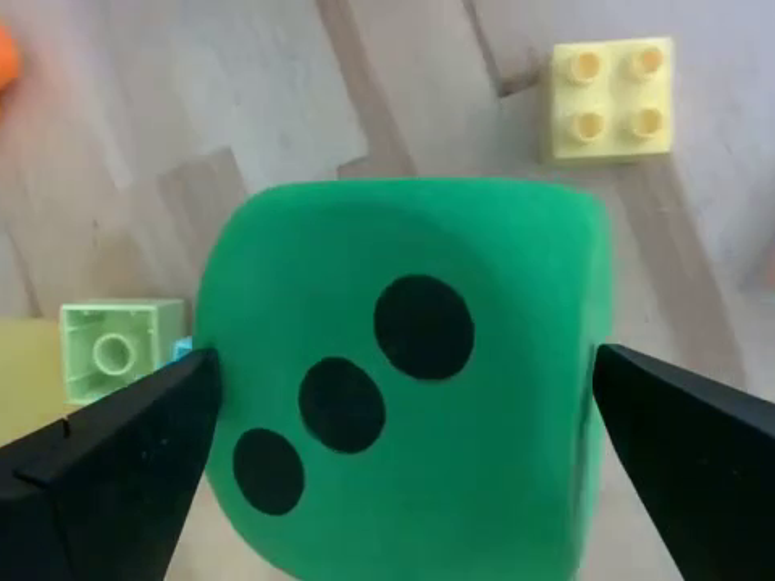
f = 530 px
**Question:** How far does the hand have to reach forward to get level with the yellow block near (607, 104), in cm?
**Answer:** 5.6

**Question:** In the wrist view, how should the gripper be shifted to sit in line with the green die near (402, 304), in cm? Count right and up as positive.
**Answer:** [-0.5, 2.2]

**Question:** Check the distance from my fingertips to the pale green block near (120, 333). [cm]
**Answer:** 10.3

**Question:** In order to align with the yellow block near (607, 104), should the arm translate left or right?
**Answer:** right

